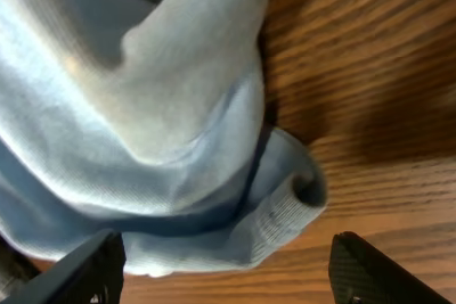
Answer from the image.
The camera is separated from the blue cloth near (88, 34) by 9.1 cm.
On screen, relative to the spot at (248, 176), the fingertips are lower.
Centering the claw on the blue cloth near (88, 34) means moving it 3.4 cm left and 5.1 cm up.
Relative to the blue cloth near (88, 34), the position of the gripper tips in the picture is lower.
